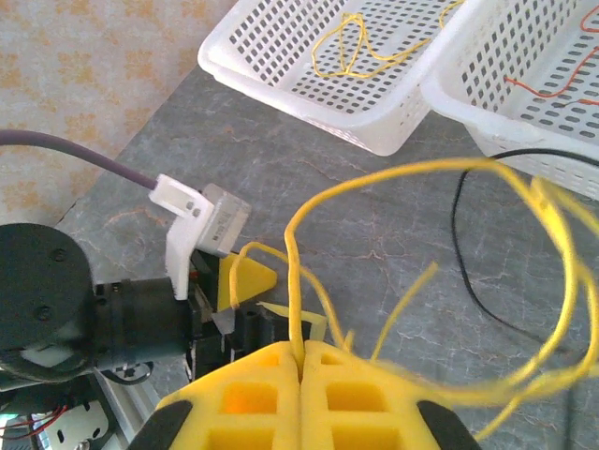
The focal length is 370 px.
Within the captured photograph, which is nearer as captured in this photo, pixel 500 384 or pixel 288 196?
pixel 500 384

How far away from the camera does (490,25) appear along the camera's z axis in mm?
274

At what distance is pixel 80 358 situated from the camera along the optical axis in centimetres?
20.8

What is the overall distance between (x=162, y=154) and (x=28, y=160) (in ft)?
0.735

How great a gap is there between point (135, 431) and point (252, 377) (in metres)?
0.367

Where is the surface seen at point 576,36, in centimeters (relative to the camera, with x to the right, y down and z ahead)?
(25.0, -17.0, 33.3)

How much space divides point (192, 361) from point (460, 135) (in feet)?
0.990

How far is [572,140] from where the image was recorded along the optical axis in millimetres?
200

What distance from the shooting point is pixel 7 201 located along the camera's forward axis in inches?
22.34

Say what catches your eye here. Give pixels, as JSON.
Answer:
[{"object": "black cable", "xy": [465, 272]}, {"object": "yellow cable", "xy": [292, 292]}]

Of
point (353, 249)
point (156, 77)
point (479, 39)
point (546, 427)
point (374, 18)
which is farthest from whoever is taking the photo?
point (156, 77)

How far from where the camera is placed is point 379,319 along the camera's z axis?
307 millimetres

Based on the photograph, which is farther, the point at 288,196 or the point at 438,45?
the point at 288,196

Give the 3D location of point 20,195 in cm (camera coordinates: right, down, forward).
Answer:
(-45.0, -4.2, 57.6)

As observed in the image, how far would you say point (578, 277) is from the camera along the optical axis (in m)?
0.261

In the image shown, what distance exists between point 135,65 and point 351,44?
37.2 centimetres

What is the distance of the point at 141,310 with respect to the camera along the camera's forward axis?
0.232 m

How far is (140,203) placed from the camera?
1.641 ft
